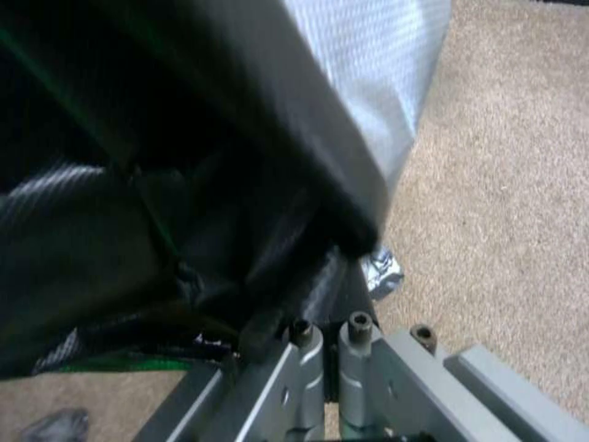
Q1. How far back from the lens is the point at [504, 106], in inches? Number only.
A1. 16.4

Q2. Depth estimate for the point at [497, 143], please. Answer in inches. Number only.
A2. 15.6

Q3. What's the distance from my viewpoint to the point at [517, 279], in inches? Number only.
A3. 13.3

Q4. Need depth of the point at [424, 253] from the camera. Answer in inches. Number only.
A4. 13.6

